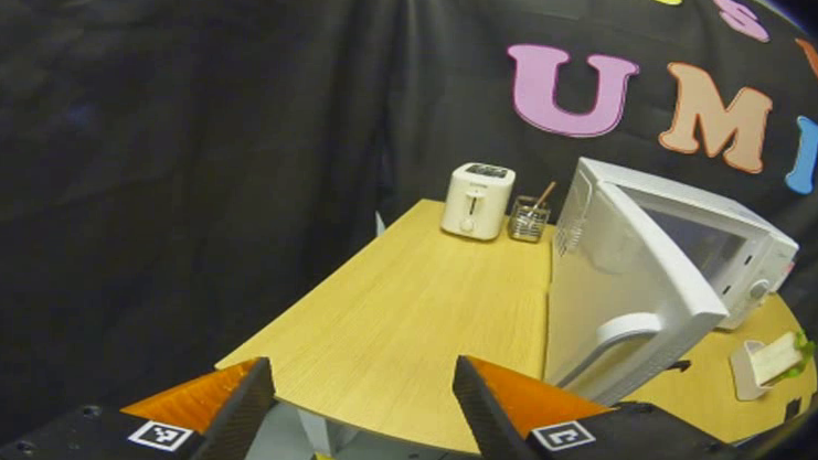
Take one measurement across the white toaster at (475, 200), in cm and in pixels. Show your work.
True span: about 12.5 cm
Opposite edges: (447, 194), (507, 208)
Apparent span = sqrt((507 - 447)^2 + (208 - 194)^2) = 62 px
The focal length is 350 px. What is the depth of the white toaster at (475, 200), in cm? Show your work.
Depth = focal length * true span / apparent span = 350 * 12.5 / 62 = 70.6 cm
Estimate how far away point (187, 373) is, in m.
0.536
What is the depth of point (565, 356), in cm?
31.7
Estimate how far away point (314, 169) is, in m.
0.687
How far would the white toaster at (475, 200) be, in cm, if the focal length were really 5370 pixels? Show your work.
Depth = focal length * true span / apparent span = 5370 * 12.5 / 62 = 1082.7 cm
